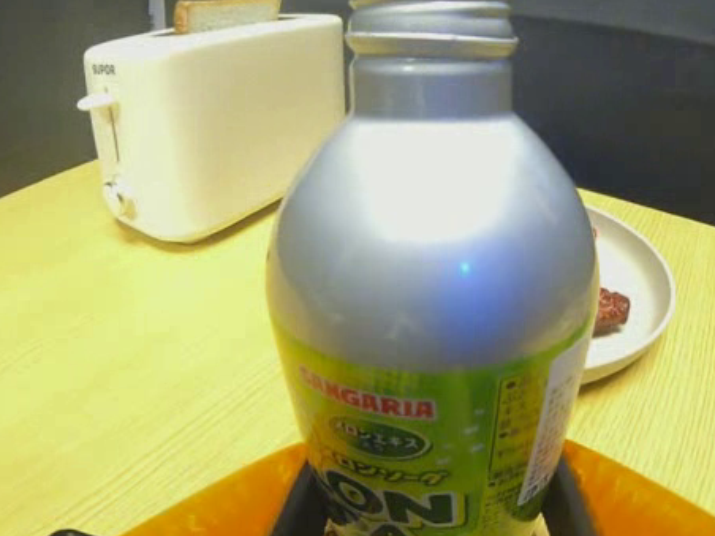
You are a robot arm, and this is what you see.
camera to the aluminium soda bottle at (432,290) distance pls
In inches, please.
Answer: The aluminium soda bottle at (432,290) sits about 2.9in away.
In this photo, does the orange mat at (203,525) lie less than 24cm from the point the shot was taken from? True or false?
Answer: True.
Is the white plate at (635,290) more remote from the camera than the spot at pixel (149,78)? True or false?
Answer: False.
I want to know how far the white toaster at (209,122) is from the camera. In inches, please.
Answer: 13.9in, roughly.
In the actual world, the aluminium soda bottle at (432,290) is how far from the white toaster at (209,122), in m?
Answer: About 0.329m.
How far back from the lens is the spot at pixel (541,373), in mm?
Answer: I'd say 81mm.
